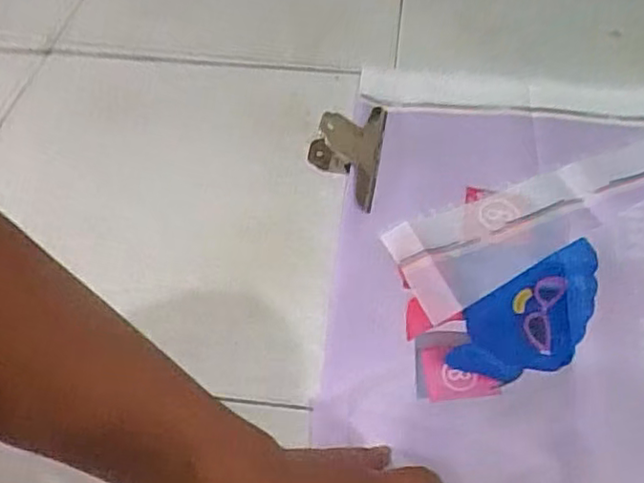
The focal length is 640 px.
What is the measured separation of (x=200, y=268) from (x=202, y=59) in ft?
0.988

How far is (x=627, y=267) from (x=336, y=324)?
231 mm

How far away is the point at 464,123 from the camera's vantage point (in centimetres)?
66.6

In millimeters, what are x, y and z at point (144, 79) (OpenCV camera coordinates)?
(-204, -186, 737)

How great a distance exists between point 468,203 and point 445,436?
224 mm

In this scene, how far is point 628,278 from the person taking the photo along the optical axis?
49.3 cm

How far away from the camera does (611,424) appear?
1.426ft

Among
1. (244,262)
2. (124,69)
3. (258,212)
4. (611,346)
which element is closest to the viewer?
(611,346)

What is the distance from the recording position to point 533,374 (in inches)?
17.84

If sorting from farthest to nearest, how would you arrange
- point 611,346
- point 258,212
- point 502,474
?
point 258,212 > point 611,346 > point 502,474

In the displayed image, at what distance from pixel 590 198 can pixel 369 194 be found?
0.198m

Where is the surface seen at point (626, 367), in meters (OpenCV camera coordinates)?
(0.216, 0.089, 0.455)

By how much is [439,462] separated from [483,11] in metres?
0.680

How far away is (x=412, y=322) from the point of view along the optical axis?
0.489 metres

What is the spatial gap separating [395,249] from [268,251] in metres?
0.112

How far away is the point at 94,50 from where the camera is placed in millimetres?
749

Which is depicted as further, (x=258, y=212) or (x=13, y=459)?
(x=258, y=212)

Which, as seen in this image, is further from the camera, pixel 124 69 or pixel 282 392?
pixel 124 69

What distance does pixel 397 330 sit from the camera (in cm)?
48.5

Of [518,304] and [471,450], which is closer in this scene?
[471,450]

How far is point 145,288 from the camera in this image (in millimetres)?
530

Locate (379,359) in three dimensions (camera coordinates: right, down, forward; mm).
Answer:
(43, 87, 472)

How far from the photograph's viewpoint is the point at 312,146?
2.029ft
